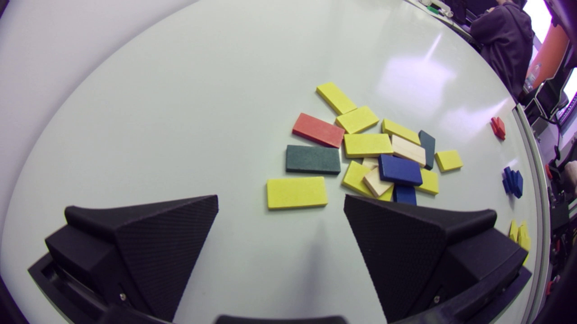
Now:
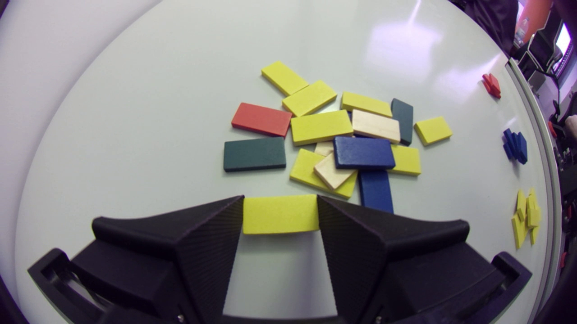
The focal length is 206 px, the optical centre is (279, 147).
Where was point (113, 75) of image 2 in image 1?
[157, 59]
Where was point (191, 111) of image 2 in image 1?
[250, 111]
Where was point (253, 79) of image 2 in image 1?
[307, 94]
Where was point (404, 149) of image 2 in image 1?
[427, 172]
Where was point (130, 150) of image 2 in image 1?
[180, 137]
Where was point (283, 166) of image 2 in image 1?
[336, 173]
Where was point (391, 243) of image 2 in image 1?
on the gripper
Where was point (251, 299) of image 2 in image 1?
[300, 289]
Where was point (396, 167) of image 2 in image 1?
[422, 185]
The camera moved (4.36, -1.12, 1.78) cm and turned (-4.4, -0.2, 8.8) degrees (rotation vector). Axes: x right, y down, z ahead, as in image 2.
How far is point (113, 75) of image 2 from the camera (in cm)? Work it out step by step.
Match in image 1: (157, 59)
Lens distortion: too large to triangulate
Depth by eye ~ 20.2 cm
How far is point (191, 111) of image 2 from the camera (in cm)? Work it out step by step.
Match in image 1: (250, 111)
Lens distortion: too large to triangulate
Depth by eye ~ 16.1 cm
